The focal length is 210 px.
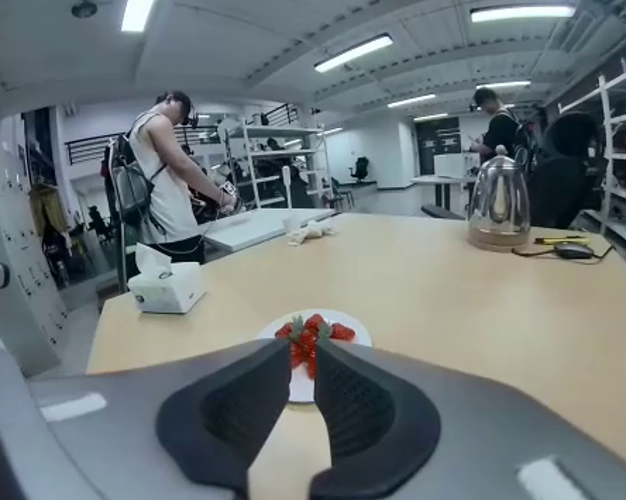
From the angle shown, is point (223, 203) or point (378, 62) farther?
point (378, 62)

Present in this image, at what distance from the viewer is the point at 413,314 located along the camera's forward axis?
293 mm

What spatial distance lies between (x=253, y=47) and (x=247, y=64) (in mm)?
455

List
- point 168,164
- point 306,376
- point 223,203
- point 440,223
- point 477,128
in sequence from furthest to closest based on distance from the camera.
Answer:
point 477,128 → point 223,203 → point 168,164 → point 440,223 → point 306,376

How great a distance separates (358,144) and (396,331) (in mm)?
5570

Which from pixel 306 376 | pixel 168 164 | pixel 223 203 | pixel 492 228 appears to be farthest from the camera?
pixel 223 203

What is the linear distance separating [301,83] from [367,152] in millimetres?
2300

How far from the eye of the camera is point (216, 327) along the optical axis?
1.082 ft

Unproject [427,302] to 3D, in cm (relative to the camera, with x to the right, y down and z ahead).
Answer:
(18.1, 8.4, 31.3)

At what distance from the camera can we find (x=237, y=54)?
218.2 cm

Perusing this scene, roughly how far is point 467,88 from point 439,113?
0.908 meters

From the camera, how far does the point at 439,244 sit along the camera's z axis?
1.648 feet

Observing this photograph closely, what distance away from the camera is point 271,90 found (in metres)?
3.516

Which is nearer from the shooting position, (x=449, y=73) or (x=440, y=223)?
(x=440, y=223)

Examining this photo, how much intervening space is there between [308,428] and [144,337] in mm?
325

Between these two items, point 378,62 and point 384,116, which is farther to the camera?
point 384,116

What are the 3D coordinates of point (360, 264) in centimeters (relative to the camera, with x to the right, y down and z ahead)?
(10.8, 3.3, 48.1)

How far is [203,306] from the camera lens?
395 millimetres

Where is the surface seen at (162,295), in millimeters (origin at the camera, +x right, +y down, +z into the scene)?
(-286, 90, 354)

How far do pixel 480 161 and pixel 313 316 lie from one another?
261.9 centimetres

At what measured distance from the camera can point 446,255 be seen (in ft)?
1.448

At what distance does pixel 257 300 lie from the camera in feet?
1.296

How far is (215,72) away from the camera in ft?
8.241
